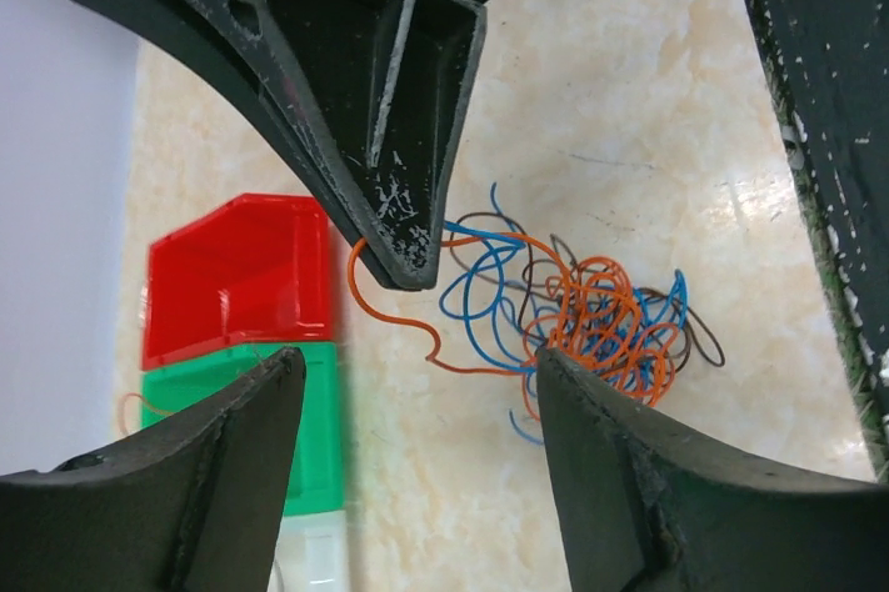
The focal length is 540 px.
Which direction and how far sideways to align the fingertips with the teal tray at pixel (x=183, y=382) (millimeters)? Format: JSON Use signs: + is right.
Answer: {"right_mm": -200}
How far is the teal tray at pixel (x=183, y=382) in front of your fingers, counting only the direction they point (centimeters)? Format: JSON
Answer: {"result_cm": 15}
